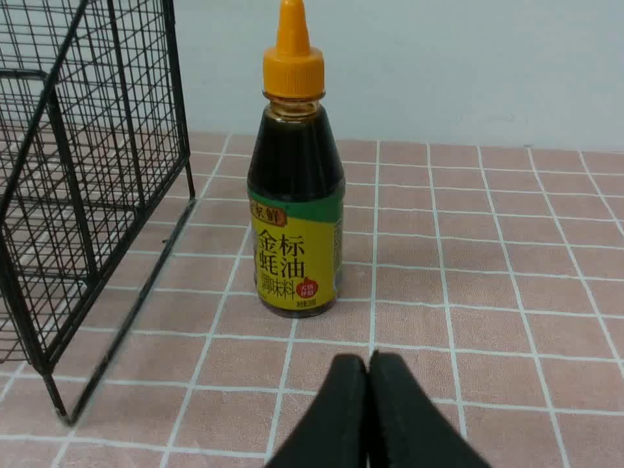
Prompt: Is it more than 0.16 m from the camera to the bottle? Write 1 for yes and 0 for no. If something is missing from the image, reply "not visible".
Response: 1

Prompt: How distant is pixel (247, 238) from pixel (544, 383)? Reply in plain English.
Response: That's roughly 0.375 m.

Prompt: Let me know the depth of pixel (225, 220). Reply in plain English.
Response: 0.488 m.

